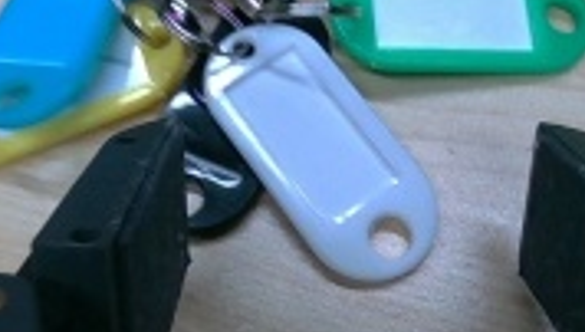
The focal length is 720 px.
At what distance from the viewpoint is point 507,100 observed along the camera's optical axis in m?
0.125

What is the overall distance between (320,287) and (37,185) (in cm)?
5.0

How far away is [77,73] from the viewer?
11.6 centimetres

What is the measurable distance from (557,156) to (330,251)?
3.8 centimetres

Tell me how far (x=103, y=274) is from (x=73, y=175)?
0.057m

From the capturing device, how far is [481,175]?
0.391ft

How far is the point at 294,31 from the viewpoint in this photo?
0.121 m

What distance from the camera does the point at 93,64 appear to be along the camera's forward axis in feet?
0.389

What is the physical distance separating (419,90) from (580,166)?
0.154ft

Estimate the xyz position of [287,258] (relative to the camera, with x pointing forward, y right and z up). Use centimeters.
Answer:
(11.5, -0.1, -1.5)

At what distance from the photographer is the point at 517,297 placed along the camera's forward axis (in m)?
0.111

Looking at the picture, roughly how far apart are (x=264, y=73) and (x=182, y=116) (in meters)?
0.016

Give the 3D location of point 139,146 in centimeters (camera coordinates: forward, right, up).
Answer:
(8.8, -1.9, 0.2)

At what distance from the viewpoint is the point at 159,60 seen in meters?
0.123

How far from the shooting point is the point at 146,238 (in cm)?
7.6

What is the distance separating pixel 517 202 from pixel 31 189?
81 millimetres

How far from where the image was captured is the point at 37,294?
0.067m

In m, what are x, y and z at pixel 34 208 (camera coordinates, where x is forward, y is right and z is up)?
(0.118, -0.043, -0.007)
